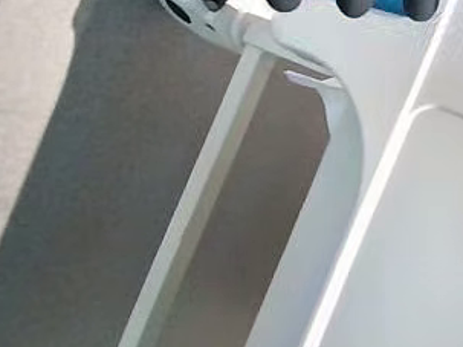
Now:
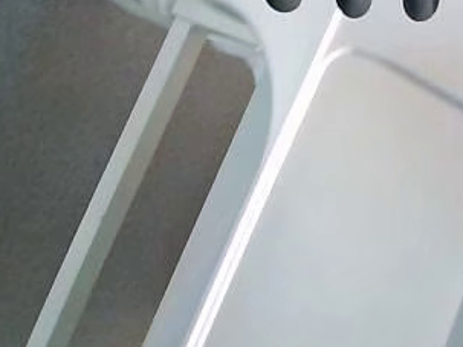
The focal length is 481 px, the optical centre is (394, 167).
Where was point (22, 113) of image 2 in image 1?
[110, 133]
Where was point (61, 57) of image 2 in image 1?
[143, 80]
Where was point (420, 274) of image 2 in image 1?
out of view
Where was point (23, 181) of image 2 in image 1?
[111, 193]
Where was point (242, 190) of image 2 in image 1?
[329, 220]
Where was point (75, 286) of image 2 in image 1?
[163, 292]
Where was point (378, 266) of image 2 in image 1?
out of view
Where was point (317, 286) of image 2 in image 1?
[408, 316]
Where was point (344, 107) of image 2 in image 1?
[428, 155]
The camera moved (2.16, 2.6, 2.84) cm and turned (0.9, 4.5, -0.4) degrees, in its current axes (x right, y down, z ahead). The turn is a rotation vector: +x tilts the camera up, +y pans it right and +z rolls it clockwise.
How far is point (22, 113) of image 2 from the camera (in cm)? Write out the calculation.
Same point in image 1: (110, 133)
Lens distortion: small
Without the rotation = (110, 133) rotated by (-0.9, -4.5, 0.4) degrees = (57, 137)
Parallax in x = 57 − 22 = 35 px
Pixels from centre = 57 − 394 = -337 px
Depth = (focal length × move right − pixels from centre × move ahead) / parallax = (481 × 2.16 − (-337) × 2.84) / 35 = (1038.96 − (-957.08)) / 35 = 1996.04 / 35 = 57.0 cm
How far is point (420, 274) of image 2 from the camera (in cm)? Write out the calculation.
Same point in image 1: out of view, so can't triangulate
Depth by eye ≈ 19.9 cm
